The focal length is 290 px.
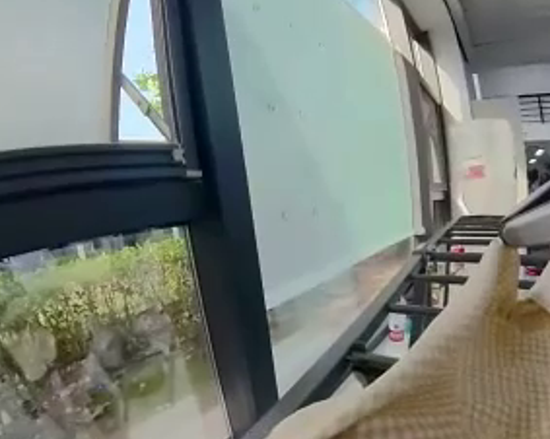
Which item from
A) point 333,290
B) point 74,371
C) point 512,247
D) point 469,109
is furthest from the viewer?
point 469,109

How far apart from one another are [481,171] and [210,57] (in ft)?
4.071

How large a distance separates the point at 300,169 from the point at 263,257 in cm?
30.8

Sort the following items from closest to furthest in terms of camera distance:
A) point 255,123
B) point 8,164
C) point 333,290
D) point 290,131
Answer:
1. point 8,164
2. point 255,123
3. point 290,131
4. point 333,290

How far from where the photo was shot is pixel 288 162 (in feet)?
2.831

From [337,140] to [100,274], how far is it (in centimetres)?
91.6

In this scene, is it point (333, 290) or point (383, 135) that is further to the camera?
point (383, 135)

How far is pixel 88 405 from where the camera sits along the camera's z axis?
38.6 centimetres

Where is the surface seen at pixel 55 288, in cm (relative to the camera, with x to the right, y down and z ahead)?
(-35.3, 9.2, 39.4)

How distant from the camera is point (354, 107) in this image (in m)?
1.243

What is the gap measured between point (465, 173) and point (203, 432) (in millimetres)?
1495

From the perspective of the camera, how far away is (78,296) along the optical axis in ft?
1.376

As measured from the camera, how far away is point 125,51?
0.533 m

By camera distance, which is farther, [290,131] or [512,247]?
[290,131]

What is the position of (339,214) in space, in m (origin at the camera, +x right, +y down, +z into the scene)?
(0.232, -0.022, 1.071)

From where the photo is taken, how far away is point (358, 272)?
3.859 ft

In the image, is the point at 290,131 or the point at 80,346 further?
the point at 290,131

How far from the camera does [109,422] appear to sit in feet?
1.327

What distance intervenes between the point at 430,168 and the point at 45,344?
7.230ft

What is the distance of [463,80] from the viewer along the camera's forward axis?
236.9 cm

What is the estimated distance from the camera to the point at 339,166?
1095mm

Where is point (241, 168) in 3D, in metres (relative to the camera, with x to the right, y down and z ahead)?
(-0.061, -0.098, 0.566)

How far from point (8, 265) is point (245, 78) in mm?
668
